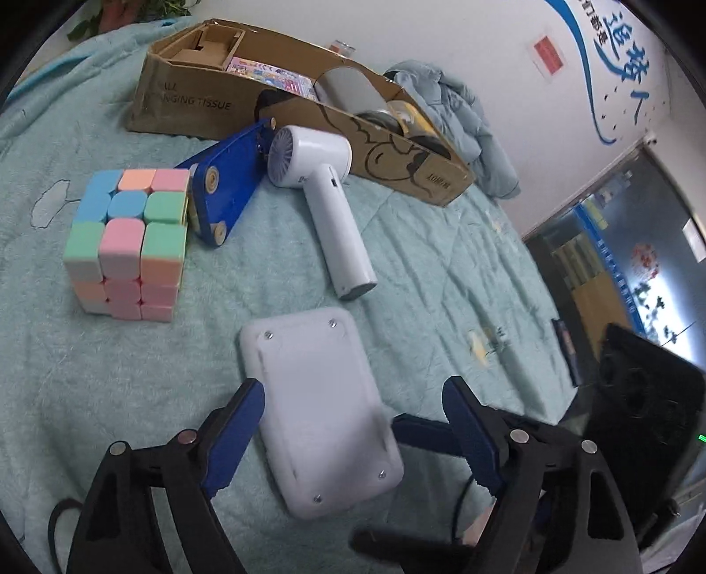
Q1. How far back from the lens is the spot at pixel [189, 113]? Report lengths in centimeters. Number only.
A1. 16.0

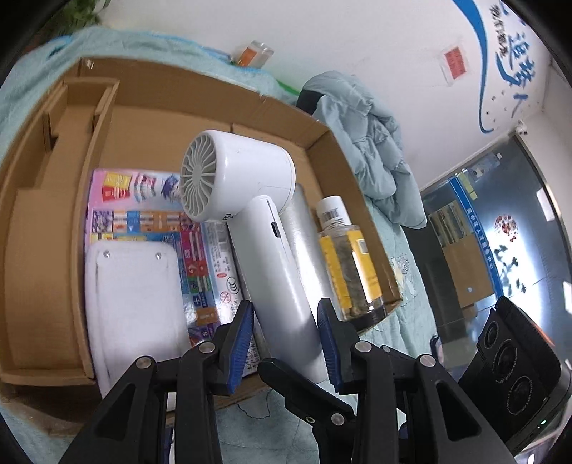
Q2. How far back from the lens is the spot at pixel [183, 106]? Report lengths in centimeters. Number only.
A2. 23.7

